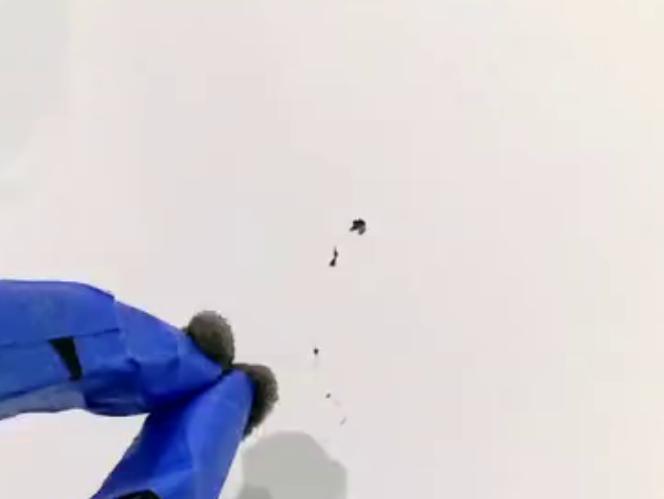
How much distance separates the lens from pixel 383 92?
17.7cm

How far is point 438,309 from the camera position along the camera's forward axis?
0.512 ft

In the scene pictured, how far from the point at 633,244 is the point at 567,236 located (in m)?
0.011

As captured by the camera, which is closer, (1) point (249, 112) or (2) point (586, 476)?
(2) point (586, 476)

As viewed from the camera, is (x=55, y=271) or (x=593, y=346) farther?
(x=55, y=271)

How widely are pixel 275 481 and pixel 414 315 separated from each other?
1.69 inches

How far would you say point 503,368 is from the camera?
14.8 cm

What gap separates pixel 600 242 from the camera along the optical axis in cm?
14.7

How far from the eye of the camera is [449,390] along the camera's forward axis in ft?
0.494

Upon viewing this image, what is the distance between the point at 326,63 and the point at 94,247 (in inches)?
2.81

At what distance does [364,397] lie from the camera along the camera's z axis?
0.157 m

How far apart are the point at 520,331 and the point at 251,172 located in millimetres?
71

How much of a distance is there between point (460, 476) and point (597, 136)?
66 mm

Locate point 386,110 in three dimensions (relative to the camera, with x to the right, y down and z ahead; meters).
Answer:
(0.011, -0.029, 0.175)

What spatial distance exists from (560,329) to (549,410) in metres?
0.014

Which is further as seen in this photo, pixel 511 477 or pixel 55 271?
pixel 55 271

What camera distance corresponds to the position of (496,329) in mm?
150

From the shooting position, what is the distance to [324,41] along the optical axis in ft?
0.616

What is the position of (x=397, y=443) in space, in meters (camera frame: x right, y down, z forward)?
(0.012, 0.036, 0.152)

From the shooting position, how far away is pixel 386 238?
16.5 cm

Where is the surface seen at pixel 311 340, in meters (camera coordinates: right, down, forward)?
(-0.004, 0.018, 0.166)
